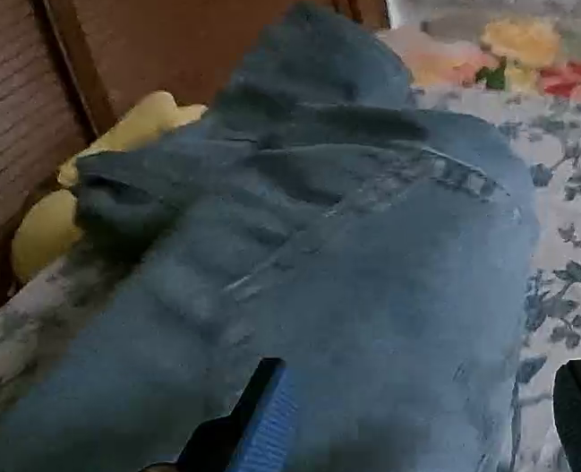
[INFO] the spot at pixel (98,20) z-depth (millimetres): 847
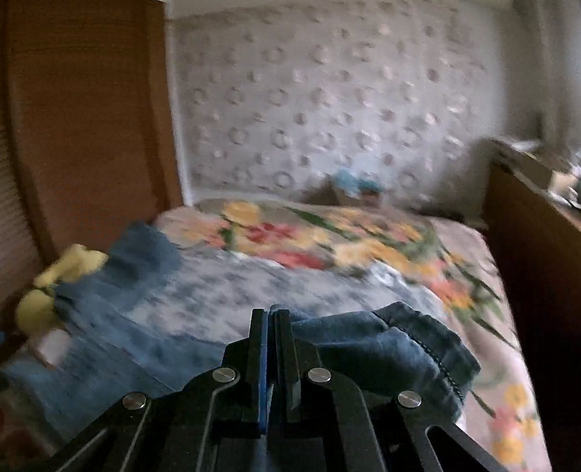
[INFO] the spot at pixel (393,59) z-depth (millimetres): 1575
